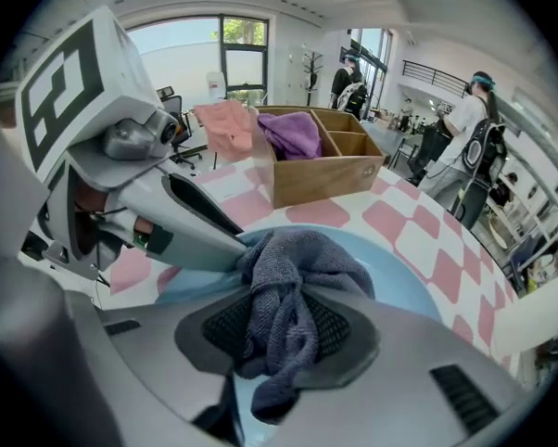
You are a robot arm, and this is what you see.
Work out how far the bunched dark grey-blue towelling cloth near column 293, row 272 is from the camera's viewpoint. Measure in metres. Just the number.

0.10

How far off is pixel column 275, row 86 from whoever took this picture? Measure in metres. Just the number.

2.04

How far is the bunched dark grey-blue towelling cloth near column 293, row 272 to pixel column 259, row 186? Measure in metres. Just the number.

0.17

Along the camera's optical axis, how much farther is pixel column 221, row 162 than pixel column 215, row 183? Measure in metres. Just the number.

1.55

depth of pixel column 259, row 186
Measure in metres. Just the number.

0.23

